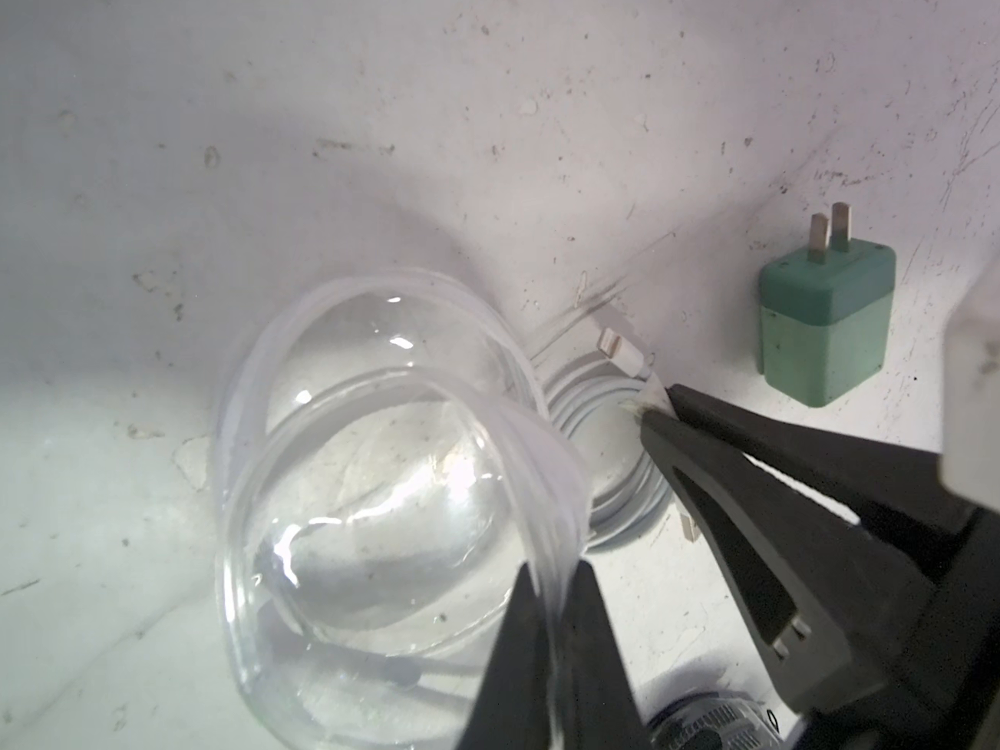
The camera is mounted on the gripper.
A gripper closing on the teal cube adapter needs an opening of about 4 centimeters.
Measured from the camera, the teal cube adapter is 16 centimeters away.
